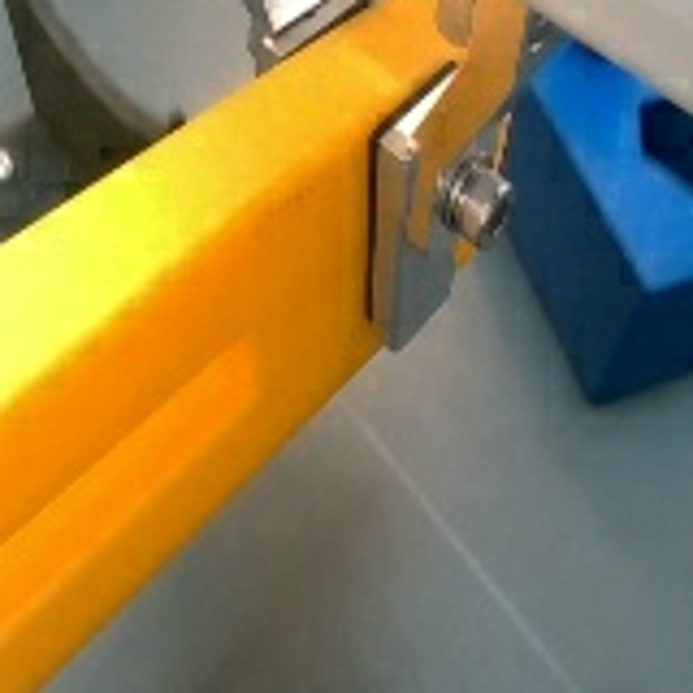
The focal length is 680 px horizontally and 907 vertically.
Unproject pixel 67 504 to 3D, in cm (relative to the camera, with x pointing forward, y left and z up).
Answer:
(11.3, 4.8, -2.0)

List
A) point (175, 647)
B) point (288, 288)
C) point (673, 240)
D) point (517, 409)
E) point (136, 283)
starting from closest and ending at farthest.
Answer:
point (136, 283) → point (288, 288) → point (175, 647) → point (673, 240) → point (517, 409)

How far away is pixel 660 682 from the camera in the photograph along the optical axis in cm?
20.5

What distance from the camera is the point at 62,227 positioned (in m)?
0.100

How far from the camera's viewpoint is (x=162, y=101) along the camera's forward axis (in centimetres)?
31.4

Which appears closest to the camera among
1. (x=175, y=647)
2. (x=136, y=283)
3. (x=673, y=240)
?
(x=136, y=283)

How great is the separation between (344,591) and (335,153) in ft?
0.413

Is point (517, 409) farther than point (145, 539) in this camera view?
Yes

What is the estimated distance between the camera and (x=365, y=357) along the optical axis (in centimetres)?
15.8

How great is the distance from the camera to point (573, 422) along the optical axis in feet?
0.811

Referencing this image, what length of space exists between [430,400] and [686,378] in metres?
0.100

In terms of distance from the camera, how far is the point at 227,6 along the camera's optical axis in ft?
1.155

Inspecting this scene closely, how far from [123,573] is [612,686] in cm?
15.3

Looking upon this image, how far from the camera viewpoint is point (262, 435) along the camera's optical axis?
139 mm

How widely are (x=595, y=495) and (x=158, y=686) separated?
151 mm

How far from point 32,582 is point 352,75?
85 millimetres

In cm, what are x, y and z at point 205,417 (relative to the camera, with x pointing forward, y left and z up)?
(12.6, 2.6, -1.0)

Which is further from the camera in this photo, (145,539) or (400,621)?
(400,621)

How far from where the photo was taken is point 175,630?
0.660ft

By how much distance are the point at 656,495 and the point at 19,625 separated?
8.11 inches

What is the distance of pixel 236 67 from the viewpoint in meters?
0.330

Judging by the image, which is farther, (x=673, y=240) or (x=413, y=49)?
(x=673, y=240)

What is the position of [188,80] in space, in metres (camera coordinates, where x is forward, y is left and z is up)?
(0.323, 0.075, 0.095)
